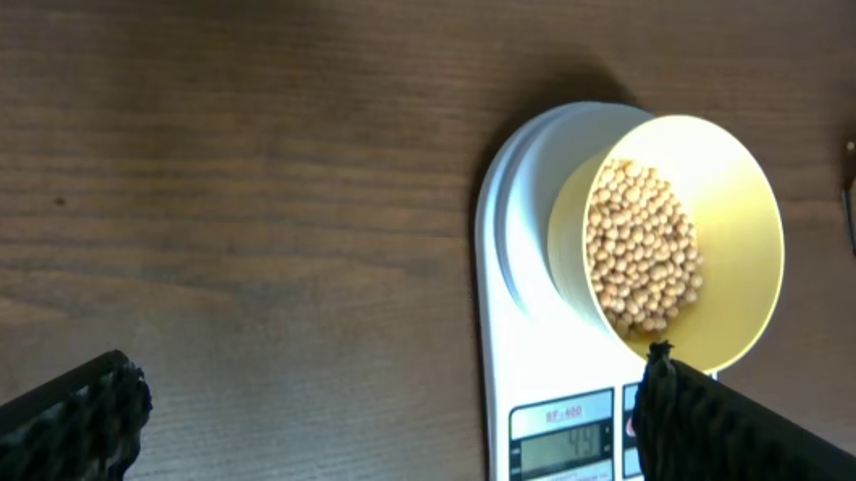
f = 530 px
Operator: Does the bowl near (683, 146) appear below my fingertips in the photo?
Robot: No
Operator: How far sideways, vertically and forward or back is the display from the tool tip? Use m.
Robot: Right: 0.084 m, down: 0.170 m, forward: 0.122 m
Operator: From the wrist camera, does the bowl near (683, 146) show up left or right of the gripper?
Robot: Right
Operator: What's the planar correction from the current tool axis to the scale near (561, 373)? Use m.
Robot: Right: 0.090 m, down: 0.134 m
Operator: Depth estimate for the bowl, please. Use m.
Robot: 0.260 m
